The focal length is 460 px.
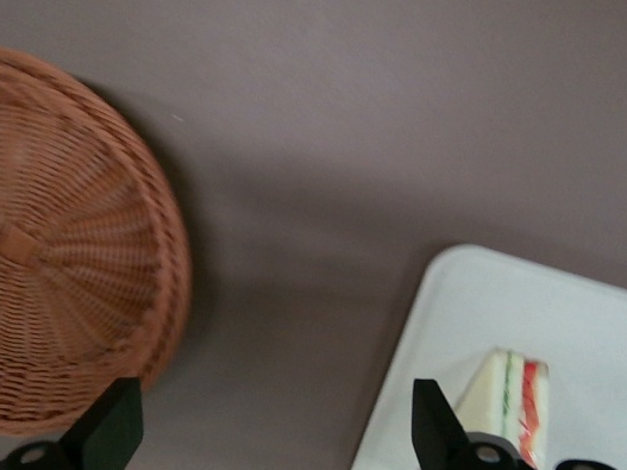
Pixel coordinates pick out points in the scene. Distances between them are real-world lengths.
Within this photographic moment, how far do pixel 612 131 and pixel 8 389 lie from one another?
1.715 feet

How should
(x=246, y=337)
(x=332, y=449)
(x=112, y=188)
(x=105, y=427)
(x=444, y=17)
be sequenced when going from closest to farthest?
(x=105, y=427) → (x=444, y=17) → (x=112, y=188) → (x=246, y=337) → (x=332, y=449)

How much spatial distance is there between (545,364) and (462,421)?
86 mm

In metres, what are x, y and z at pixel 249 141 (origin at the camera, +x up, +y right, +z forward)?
(0.072, -0.049, 0.356)

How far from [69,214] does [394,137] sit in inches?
10.22

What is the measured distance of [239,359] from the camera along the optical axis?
402 mm

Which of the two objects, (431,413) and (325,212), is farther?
(325,212)

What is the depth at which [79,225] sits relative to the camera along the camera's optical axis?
36.2 cm

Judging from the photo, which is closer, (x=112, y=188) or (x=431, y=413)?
(x=431, y=413)

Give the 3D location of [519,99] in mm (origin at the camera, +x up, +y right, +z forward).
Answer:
(101, 153, 341)

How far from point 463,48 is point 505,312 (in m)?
0.21

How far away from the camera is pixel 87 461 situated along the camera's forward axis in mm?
114

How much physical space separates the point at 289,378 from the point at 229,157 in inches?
7.77

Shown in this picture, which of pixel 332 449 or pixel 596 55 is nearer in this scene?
pixel 596 55

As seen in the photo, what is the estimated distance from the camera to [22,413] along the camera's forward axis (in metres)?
0.37

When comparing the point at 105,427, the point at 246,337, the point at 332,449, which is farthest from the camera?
the point at 332,449

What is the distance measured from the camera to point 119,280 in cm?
37.2

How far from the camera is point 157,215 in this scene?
310mm

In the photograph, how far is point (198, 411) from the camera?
416mm

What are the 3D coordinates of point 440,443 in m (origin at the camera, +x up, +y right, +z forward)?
(-0.052, 0.032, 0.113)

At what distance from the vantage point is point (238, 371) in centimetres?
40.5

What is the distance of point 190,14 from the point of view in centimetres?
33.5

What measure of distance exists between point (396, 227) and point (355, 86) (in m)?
0.11
